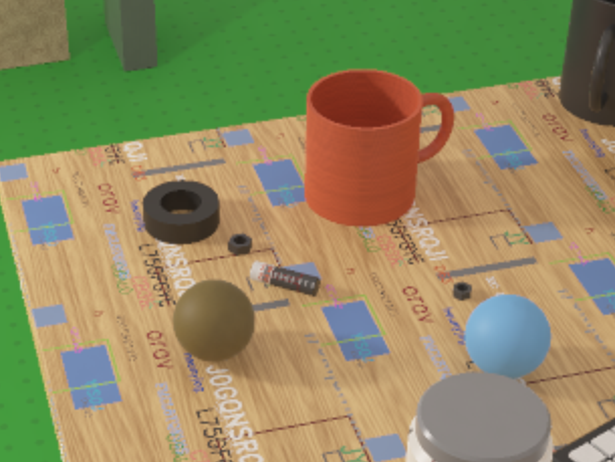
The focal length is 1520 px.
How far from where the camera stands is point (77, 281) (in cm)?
111.3

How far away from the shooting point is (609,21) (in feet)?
4.072

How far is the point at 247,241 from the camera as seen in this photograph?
3.750 feet

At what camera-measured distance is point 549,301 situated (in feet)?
3.626

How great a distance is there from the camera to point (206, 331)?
3.308 feet
